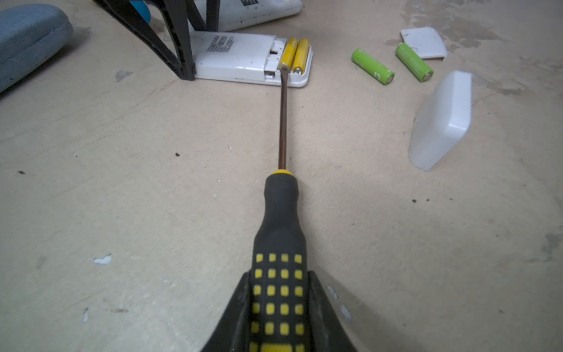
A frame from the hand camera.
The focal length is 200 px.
Operator: Is the white battery cover at pixel column 423, row 41 more distant from the camera than 50cm? Return JSON.
Robot: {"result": false}
Operator: Which object lies further away from the lens, the point at column 46, row 318 or the point at column 92, row 32? Return JSON.
Robot: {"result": "point at column 92, row 32"}
Operator: How far off is the point at column 429, row 326 from whoever took this picture, in cm? A rough figure will do. Return JSON.
Robot: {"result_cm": 9}
Operator: Which one is closer to the lens, the point at column 226, row 167 or the point at column 390, row 46, in this image? Return JSON.
Robot: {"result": "point at column 226, row 167"}
Operator: How far into the scene is the point at column 377, row 216, counting from the camera, in cm? A rough figure will do. Return JSON.
Robot: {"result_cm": 12}
Operator: What's the depth to the point at column 271, row 116, in cm? A rough figure will do. Return JSON.
Robot: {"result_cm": 16}
Operator: Next, the distance between the white battery cover at pixel column 423, row 41 and the point at column 390, row 46. I need it in cm. A rough figure will do. Return JSON.
Robot: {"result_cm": 3}
